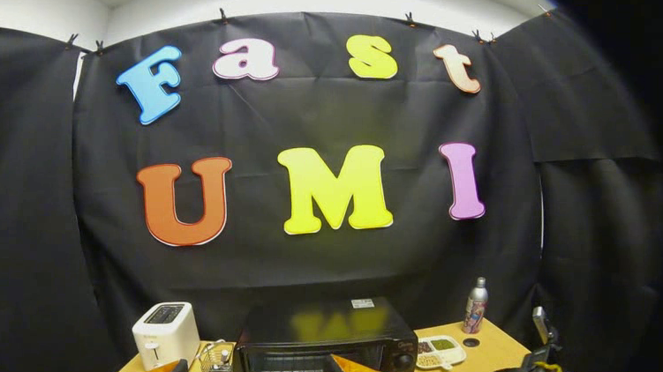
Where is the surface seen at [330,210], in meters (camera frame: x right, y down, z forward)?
(-0.002, 0.076, 0.788)

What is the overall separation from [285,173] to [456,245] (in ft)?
1.932

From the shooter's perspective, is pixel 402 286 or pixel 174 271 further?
pixel 402 286

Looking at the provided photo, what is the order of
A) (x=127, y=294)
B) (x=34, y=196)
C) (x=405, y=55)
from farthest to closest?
1. (x=405, y=55)
2. (x=127, y=294)
3. (x=34, y=196)

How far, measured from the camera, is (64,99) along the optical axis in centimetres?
55.9

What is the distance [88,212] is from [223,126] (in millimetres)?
515

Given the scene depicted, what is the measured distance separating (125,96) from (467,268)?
131.4 cm

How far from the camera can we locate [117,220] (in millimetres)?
648

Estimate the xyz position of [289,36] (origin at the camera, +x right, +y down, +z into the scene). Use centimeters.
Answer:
(-10.2, -60.8, 86.3)

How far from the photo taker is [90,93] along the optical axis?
0.670 meters

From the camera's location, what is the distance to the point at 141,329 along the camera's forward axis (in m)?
0.413

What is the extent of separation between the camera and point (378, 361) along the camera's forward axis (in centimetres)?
37.5

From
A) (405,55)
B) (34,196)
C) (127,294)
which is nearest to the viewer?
(34,196)

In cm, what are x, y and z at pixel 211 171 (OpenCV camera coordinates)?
(-33.4, -5.6, 74.8)

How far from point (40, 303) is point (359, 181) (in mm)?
981

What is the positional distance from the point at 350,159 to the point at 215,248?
483mm

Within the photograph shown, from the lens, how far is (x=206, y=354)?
444 millimetres

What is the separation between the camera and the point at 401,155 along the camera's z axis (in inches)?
33.62

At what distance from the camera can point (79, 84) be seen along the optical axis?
26.18 inches

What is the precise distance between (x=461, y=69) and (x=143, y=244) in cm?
133.4

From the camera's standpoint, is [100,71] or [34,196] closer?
[34,196]

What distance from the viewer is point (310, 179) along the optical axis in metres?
0.793
